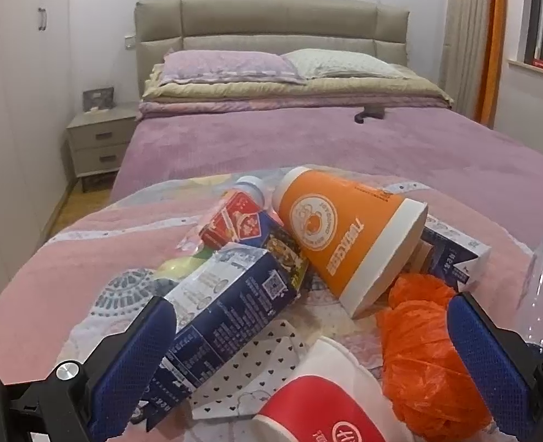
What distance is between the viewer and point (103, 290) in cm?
27.2

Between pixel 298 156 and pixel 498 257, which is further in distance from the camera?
pixel 298 156

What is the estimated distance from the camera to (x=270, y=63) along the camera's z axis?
1.58 metres

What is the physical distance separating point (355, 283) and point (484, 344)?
16.3cm

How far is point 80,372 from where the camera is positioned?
6.7cm

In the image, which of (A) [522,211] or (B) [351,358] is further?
(A) [522,211]

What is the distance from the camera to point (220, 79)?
4.919ft

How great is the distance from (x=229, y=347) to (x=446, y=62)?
2.88 metres

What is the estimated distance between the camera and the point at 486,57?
1849mm

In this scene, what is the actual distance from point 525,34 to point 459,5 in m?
0.61

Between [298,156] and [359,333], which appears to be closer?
[359,333]

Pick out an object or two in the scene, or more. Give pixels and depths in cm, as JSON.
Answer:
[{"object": "blue carton", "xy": [224, 308], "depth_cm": 18.3}, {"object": "pink quilt", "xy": [54, 290], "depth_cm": 26.7}, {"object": "crumpled orange plastic bag", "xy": [422, 357], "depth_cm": 15.5}, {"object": "red-and-blue carton", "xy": [234, 221], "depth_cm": 26.6}, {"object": "red paper cup", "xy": [340, 429], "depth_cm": 15.1}, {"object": "big orange cup", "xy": [345, 236], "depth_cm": 24.5}]

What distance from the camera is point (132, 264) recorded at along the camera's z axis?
0.30 meters

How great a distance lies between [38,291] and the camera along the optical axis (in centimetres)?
26.4

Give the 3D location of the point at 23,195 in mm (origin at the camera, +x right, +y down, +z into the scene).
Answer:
(-1175, -100, 1281)

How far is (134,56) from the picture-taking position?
6.319 ft

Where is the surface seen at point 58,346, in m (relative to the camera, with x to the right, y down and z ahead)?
(-0.175, 0.102, 0.222)

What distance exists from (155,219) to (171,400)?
9.11 inches
